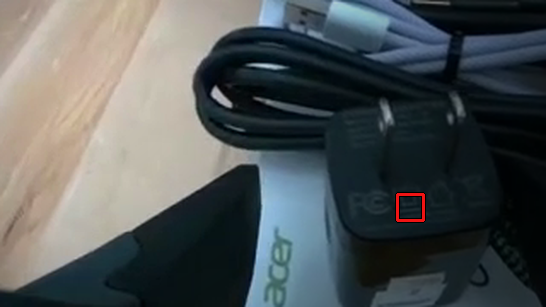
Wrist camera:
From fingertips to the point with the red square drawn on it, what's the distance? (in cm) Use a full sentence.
Distance from the fingertips to the point with the red square drawn on it: 0.8 cm.
